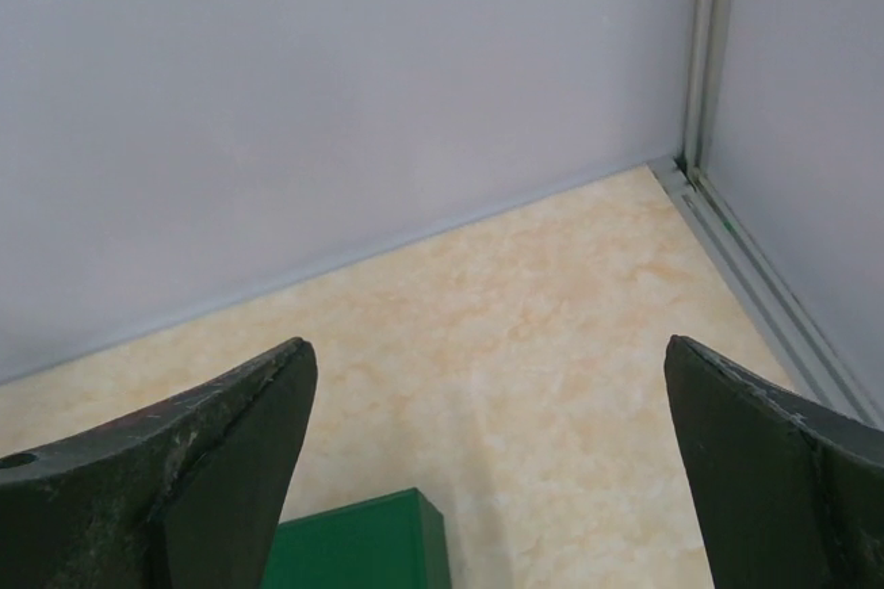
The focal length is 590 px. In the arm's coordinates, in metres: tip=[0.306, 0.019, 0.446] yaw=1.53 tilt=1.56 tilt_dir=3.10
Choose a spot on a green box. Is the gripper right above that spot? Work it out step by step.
Green box: at (367, 544)
Spot straight below the gripper: below the image
Gap right in the image ≈ -0.168 m
Gap up in the image ≈ 0.046 m
Image right, in the arm's axes = (cos(yaw), sin(yaw)) = (cos(1.53), sin(1.53)) = (0.041, 0.999)
Image up, in the arm's axes = (-sin(yaw), cos(yaw)) = (-0.999, 0.041)
Move = gap right × image right + gap up × image up = -0.168 × (0.041, 0.999) + 0.046 × (-0.999, 0.041) = (-0.053, -0.166) m
New position = tip + move = (0.306, 0.019) + (-0.053, -0.166) = (0.253, -0.147) m
Length of the move = √((-0.053)² + (-0.166)²) = 0.174 m
Lined up (within 0.02 m)? 0.174 ≥ 0.02, so no
